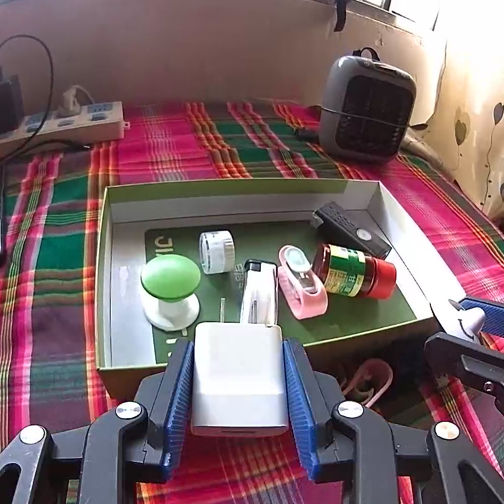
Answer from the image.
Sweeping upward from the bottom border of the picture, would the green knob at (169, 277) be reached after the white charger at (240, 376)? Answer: Yes.
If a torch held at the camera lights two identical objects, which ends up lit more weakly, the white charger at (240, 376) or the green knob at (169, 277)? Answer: The green knob.
